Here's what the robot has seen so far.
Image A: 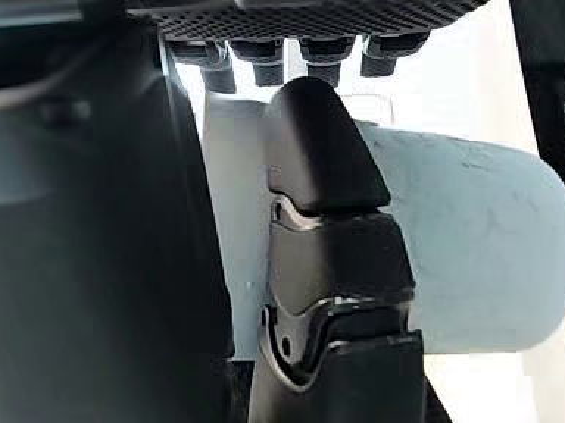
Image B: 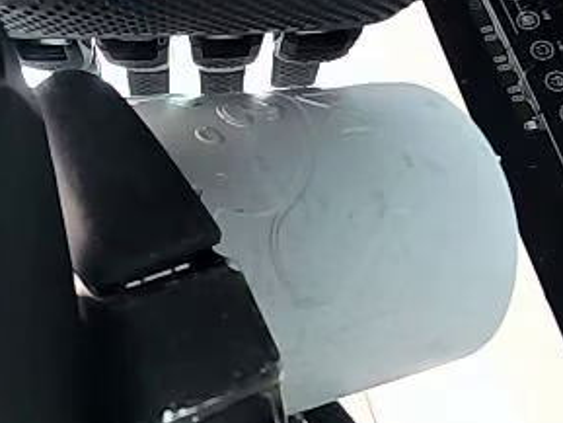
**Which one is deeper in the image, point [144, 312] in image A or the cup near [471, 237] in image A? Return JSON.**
{"value": "cup near [471, 237] in image A"}

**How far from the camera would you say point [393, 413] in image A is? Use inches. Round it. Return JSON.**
{"value_in": 3}

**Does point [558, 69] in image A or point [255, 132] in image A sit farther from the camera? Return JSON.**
{"value": "point [558, 69] in image A"}

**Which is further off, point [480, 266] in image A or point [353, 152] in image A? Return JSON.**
{"value": "point [480, 266] in image A"}

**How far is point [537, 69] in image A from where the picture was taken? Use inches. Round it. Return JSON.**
{"value_in": 16}

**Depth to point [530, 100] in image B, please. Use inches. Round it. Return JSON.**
{"value_in": 17}

